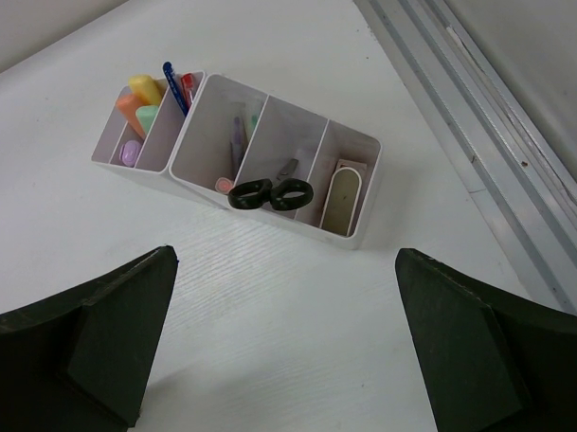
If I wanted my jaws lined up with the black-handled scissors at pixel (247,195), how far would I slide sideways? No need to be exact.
Just about 0.03 meters to the left.
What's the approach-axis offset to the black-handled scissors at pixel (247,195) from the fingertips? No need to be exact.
0.12 meters forward.
